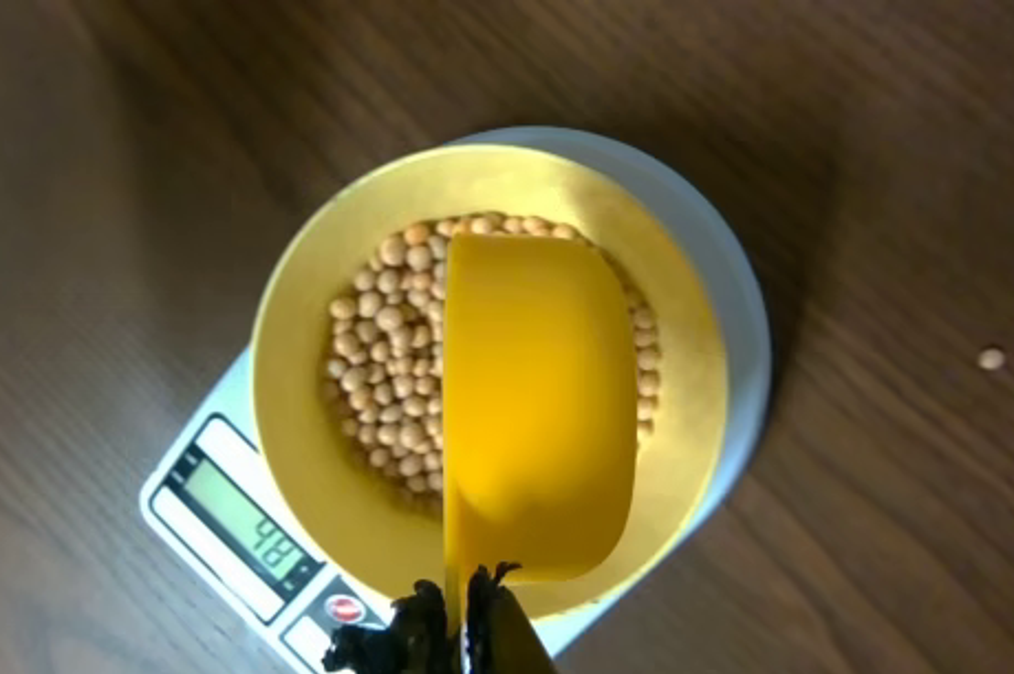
What's the distance from my viewpoint to the white scale?
(A) 27.0 cm
(B) 46.3 cm
A
What's the overall length of the scoop?
(A) 3.4 cm
(B) 1.2 cm
(C) 5.7 cm
(D) 2.1 cm
C
Kindly provide the distance between the white scale at <214, 509> and the scoop at <538, 342>.
(A) 19.4 cm
(B) 30.9 cm
A
